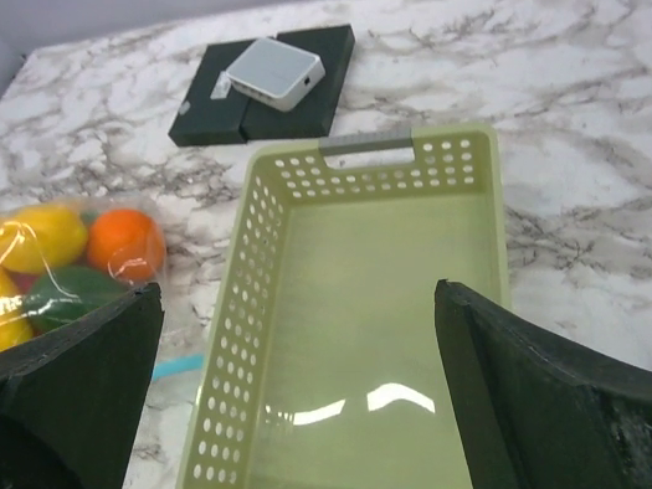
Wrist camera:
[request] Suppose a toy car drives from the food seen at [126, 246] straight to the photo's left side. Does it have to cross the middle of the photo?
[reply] no
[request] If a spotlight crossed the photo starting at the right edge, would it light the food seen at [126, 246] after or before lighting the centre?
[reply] after
